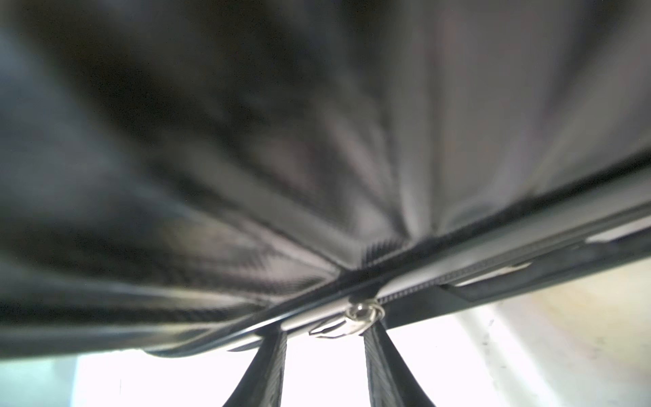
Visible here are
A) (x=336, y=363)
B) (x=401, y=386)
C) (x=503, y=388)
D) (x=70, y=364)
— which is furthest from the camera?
(x=70, y=364)

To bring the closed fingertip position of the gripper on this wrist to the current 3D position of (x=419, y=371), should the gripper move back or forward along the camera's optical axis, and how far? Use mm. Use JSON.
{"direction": "forward", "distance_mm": 64}

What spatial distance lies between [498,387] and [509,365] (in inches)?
0.56

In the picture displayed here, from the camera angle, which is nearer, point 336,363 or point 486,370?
point 486,370

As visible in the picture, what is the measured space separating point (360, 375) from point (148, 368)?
0.256m

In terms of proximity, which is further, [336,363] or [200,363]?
[200,363]

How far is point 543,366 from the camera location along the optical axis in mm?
136

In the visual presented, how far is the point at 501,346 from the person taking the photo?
14.6 cm

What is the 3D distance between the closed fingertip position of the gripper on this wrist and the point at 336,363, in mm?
114

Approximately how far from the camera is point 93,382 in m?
0.291

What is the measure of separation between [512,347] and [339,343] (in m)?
0.117

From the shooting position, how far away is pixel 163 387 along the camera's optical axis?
248mm

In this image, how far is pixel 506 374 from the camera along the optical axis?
0.463 feet

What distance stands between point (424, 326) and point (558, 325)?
76 millimetres

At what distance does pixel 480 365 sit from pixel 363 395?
8.2cm

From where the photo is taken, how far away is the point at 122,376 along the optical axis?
0.276 meters

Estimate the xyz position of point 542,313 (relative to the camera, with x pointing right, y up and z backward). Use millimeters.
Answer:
(139, -66, -143)

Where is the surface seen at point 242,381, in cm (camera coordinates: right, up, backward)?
(-2.2, -4.7, -6.3)

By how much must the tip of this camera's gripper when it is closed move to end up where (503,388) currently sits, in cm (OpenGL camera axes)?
(11.1, -5.7, -4.4)

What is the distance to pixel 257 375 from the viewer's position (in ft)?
0.213

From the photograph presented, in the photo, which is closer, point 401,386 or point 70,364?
point 401,386

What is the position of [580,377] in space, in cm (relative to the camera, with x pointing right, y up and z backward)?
(14.6, -9.3, -12.9)

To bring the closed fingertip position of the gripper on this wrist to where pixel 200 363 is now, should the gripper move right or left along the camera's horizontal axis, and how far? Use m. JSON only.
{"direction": "left", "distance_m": 0.127}

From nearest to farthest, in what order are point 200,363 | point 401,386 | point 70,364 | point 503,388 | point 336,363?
1. point 401,386
2. point 503,388
3. point 336,363
4. point 200,363
5. point 70,364

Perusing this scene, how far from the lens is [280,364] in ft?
0.270

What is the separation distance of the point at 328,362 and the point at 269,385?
14.2 cm

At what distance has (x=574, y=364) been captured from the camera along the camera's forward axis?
13.1 cm
